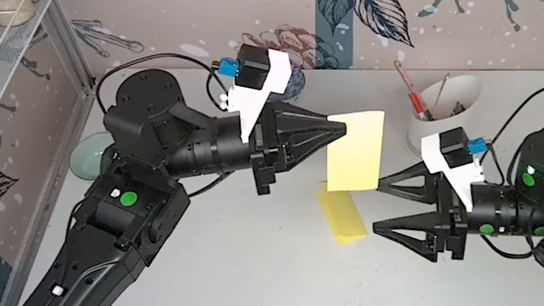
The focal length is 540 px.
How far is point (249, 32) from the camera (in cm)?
121.0
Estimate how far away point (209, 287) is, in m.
0.930
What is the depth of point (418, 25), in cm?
120.6
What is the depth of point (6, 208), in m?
0.981
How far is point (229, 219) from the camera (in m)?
1.002
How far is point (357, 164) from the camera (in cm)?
61.3
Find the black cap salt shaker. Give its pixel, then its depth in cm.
(9, 7), 84.7 cm
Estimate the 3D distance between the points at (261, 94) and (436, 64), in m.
0.838
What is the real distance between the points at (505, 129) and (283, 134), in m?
0.232
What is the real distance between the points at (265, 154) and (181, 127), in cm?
8.2
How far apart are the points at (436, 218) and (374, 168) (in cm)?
8.9
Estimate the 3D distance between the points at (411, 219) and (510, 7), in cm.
76.7
